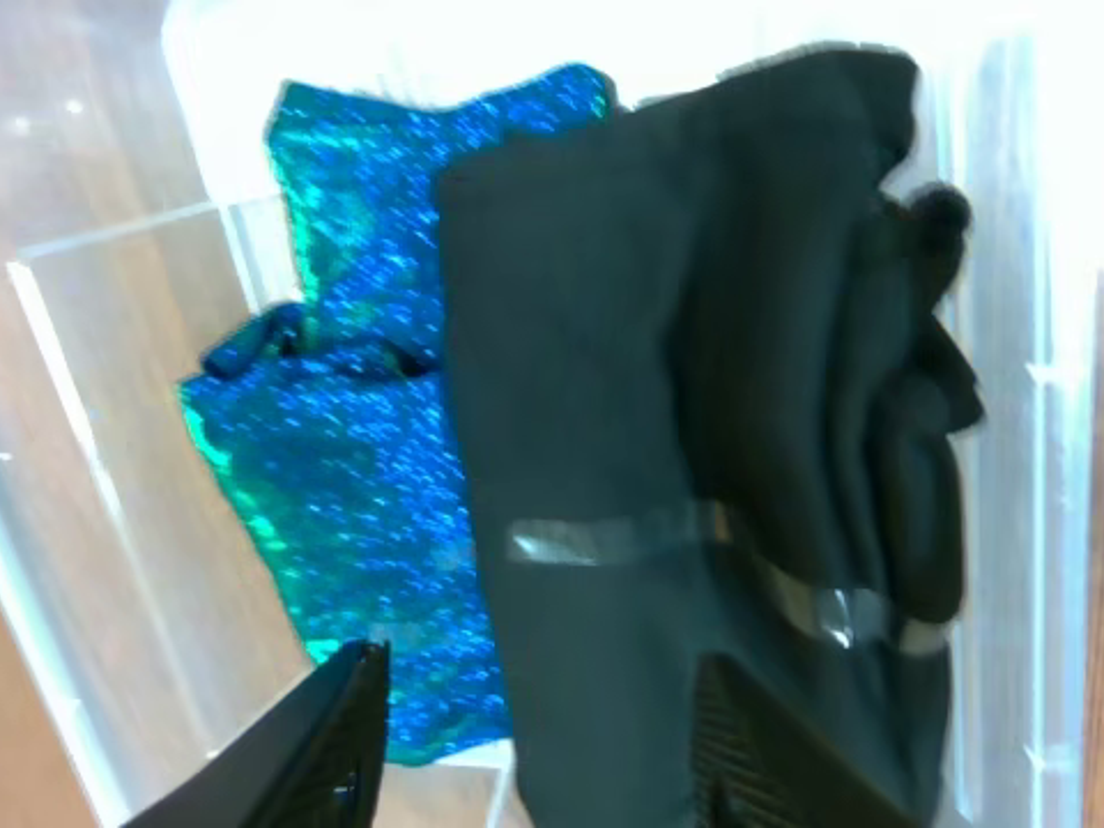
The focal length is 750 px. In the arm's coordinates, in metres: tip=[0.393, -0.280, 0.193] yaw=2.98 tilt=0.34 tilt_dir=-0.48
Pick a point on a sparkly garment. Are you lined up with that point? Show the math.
Sparkly garment: pixel (318, 433)
Spot straight below the gripper: (666, 411)
Error right in the picture ≈ -0.109 m
Error up in the picture ≈ -0.023 m
Picture right, in the arm's axes = (cos(yaw), sin(yaw)) = (cos(2.98), sin(2.98)) = (-0.987, 0.161)
Picture up, in the arm's axes = (-sin(yaw), cos(yaw)) = (-0.161, -0.987)
Move = error right × picture right + error up × picture up = -0.109 × (-0.987, 0.161) + (-0.023) × (-0.161, -0.987) = (0.111, 0.005) m
New position = tip + move = (0.393, -0.280) + (0.111, 0.005) = (0.504, -0.275) m
Distance to move = √(0.111² + 0.005²) = 0.111 m
Lined up (within 0.02 m)? 0.111 ≥ 0.02, so no
